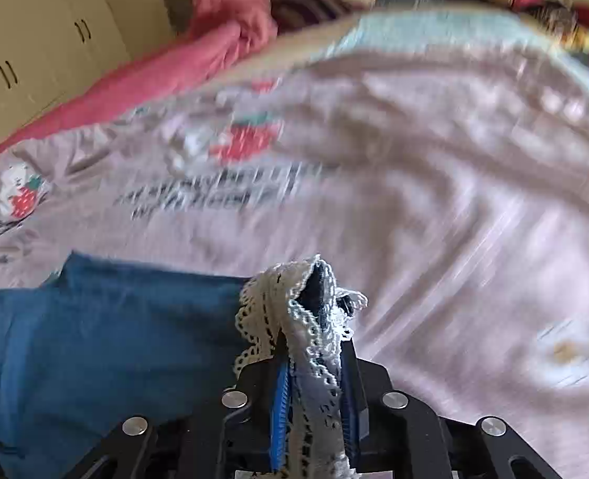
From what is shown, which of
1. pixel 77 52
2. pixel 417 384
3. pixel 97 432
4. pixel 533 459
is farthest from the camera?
pixel 77 52

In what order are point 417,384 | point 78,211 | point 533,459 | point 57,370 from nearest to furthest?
point 533,459, point 417,384, point 57,370, point 78,211

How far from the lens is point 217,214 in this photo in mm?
264

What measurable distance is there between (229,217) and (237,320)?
0.429 ft

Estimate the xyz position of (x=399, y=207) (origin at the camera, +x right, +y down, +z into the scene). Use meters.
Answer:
(0.065, -0.021, 0.194)

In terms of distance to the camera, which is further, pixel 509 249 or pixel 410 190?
pixel 410 190

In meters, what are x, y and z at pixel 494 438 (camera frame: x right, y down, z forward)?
(0.047, 0.046, 0.055)

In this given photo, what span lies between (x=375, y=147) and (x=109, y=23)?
123.25 inches

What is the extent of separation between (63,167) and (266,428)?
0.734m

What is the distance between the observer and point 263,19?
0.945 metres

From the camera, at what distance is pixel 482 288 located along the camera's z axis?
0.429 feet

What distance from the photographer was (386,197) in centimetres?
20.8

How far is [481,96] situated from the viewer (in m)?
0.290

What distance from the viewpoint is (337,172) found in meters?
0.260

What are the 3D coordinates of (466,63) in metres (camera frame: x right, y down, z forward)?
(0.239, -0.257, 0.364)

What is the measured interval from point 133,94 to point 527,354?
921mm

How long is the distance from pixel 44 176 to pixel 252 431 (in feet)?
2.518

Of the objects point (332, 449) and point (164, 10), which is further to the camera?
point (164, 10)

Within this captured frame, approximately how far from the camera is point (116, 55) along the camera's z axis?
7.335 feet

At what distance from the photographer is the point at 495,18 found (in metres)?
0.740

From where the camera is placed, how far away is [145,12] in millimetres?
2006

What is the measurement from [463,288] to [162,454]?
0.136 meters

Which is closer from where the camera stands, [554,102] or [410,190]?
[410,190]
